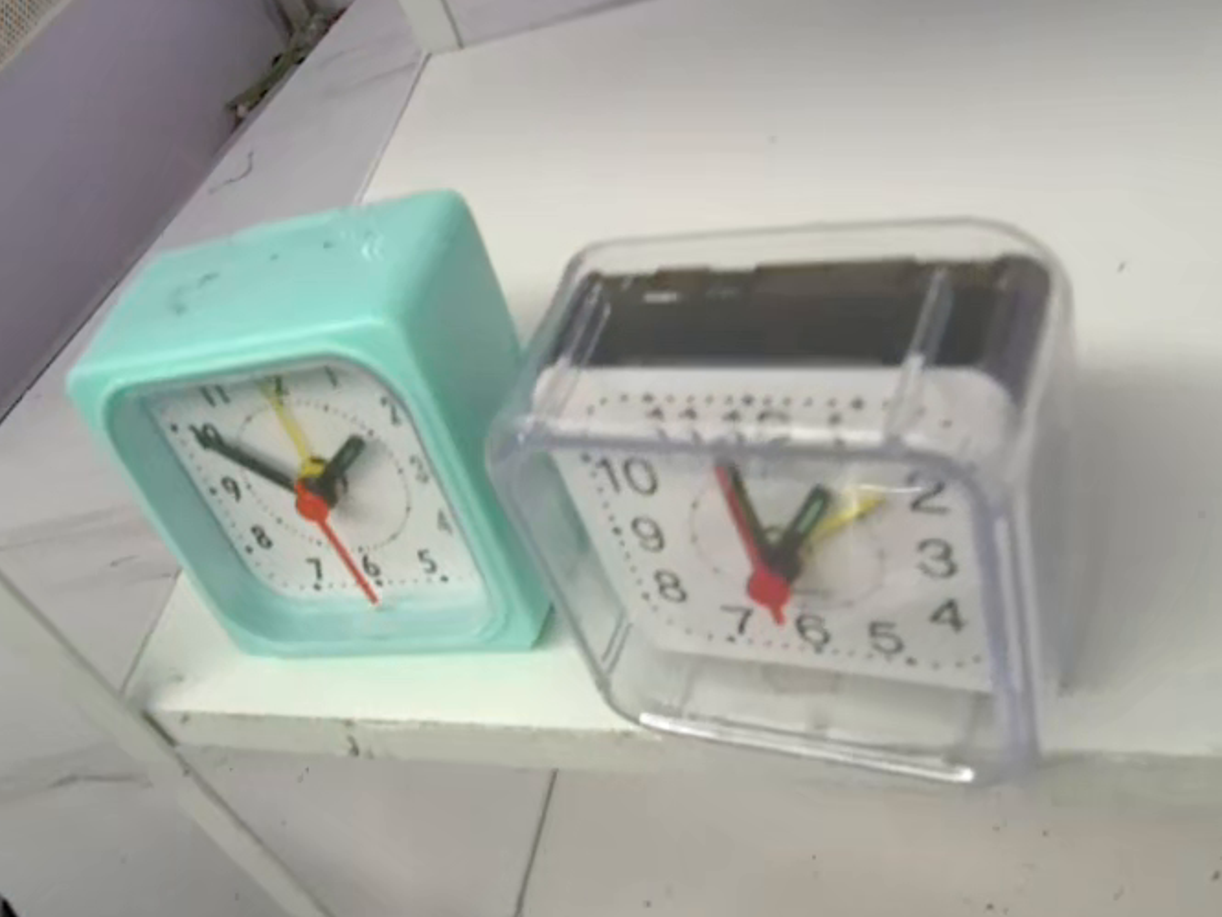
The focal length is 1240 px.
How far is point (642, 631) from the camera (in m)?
0.177
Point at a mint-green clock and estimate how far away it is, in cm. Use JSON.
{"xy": [293, 377], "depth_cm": 17.0}
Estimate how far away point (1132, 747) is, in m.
0.151
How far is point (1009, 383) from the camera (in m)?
0.121
